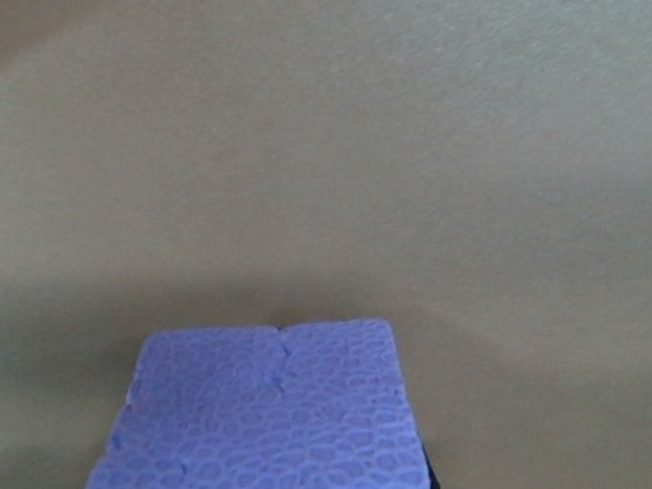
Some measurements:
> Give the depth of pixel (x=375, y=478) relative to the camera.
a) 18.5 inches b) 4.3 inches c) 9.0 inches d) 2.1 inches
b
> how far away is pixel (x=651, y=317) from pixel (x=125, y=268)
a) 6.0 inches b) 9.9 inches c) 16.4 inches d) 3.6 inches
a
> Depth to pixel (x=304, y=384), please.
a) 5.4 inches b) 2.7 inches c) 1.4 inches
a
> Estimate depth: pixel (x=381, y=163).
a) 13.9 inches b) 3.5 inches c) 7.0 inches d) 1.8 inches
c
